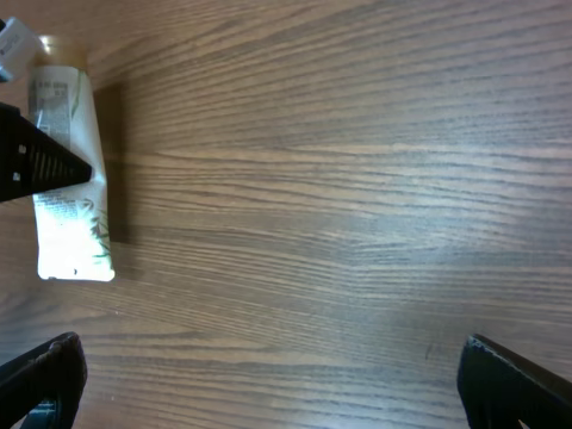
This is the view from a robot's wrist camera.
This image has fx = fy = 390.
[request] Find the depth of the surface at <523, 278>. Answer in m. Roughly is fine.
[reply] roughly 0.26 meters
[request] Find which of the surface at <207, 316> and the surface at <461, 33> lies farther from the camera.
[reply] the surface at <207, 316>
[request] Which lies at the greater depth: the surface at <0, 288> or the surface at <455, 236>?
[reply] the surface at <0, 288>
